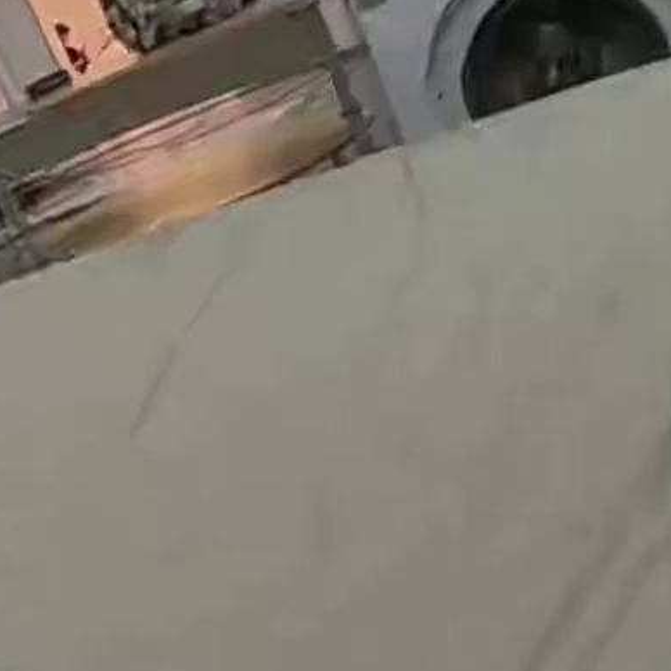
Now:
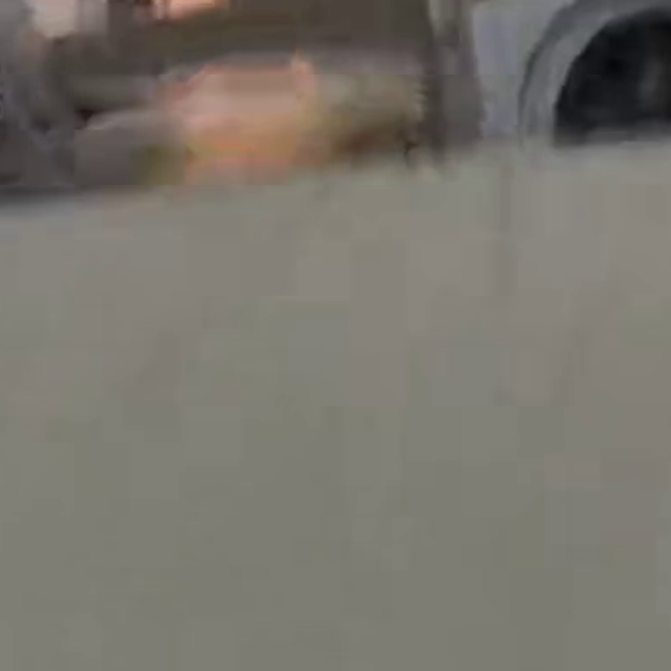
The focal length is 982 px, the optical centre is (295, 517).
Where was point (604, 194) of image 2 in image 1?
[498, 151]
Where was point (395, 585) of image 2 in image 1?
[358, 504]
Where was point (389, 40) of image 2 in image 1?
[298, 66]
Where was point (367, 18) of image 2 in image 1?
[272, 50]
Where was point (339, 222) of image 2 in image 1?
[274, 236]
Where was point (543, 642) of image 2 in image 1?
[485, 516]
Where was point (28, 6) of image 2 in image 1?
out of view
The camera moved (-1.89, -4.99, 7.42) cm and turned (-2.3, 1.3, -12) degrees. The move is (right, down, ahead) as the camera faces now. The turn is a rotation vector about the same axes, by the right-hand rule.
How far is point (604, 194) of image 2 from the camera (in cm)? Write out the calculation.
Match in image 1: (498, 151)
Lens distortion: too large to triangulate
Estimated depth ≈ 79.2 cm
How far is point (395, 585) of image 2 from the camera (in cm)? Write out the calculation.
Match in image 1: (358, 504)
Lens distortion: small
Without the rotation = (358, 504) rotated by (2.3, -1.3, 12) degrees = (341, 476)
Disparity in y = 476 − 585 = -109 px
Pixels from centre = 476 − 517 = -41 px
Depth = (focal length × move down − pixels from centre × move ahead) ÷ disparity = (982 × (-4.99) − (-41) × 7.42) ÷ (-109) = (-4900.18 − (-304.22)) ÷ (-109) = -4595.96 ÷ (-109) = 42.2 cm
